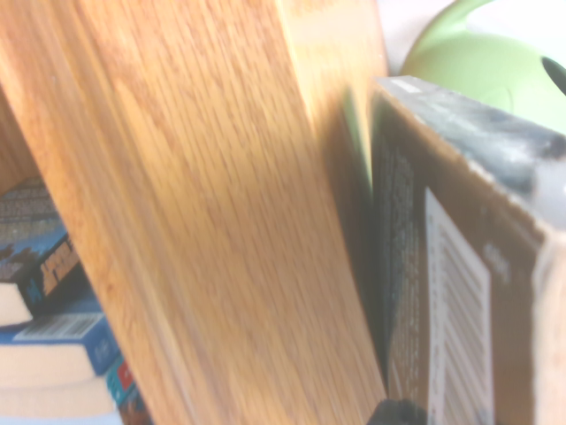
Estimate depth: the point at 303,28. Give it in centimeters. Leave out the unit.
16.5
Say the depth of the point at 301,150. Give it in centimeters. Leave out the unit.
15.3
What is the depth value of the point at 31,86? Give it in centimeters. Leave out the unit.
17.7
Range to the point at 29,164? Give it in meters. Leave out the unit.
0.462
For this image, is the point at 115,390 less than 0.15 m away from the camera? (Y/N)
N.
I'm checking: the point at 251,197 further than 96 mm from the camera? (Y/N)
Y.
